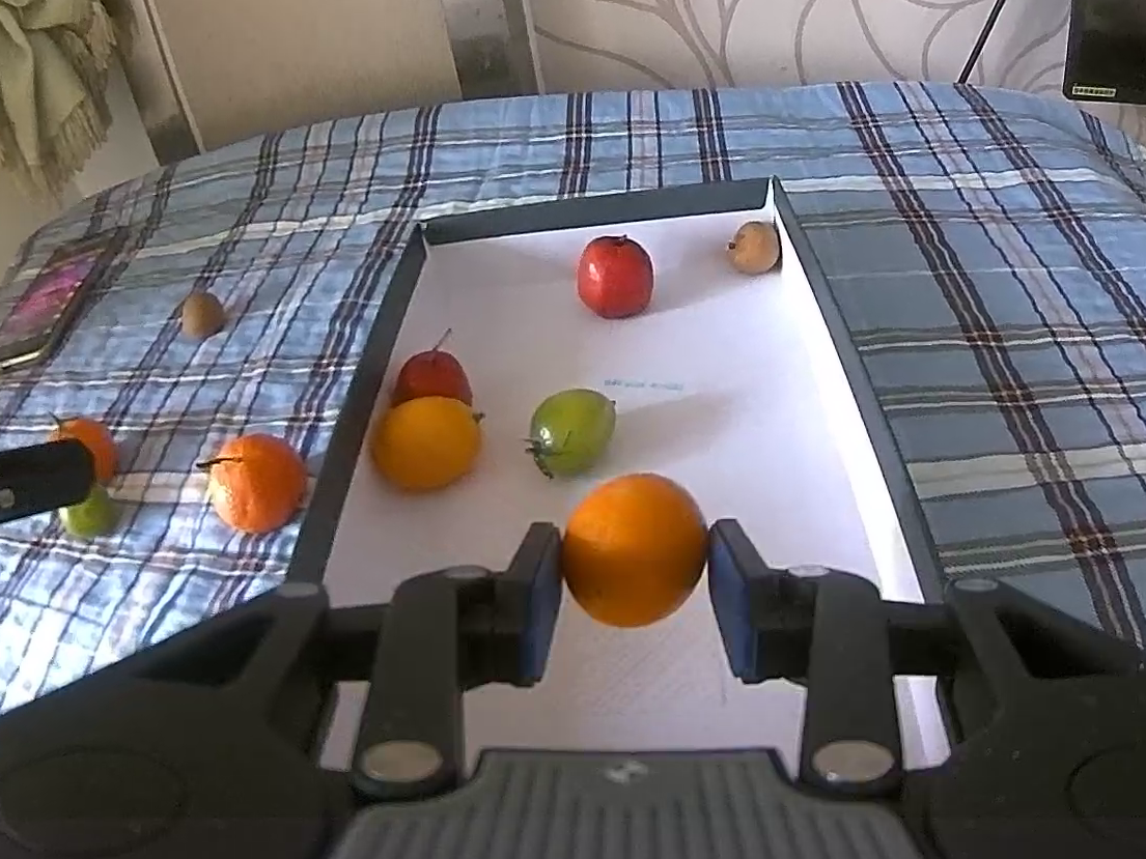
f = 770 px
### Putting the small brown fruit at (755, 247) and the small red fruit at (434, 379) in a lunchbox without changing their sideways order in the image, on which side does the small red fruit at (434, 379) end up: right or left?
left

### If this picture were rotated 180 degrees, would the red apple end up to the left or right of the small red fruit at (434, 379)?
left

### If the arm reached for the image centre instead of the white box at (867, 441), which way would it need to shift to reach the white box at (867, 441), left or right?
right

